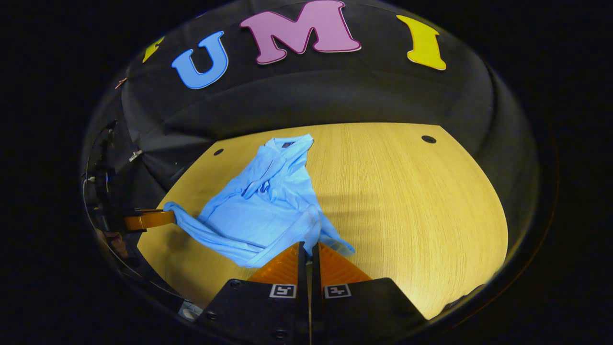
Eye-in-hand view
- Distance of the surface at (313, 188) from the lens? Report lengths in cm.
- 32.1 cm
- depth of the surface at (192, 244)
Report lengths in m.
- 0.252 m
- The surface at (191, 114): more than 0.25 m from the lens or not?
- Yes
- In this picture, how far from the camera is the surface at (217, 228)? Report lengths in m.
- 0.281 m
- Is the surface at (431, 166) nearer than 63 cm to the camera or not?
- Yes
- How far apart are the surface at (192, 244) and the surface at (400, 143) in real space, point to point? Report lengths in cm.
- 62.1 cm
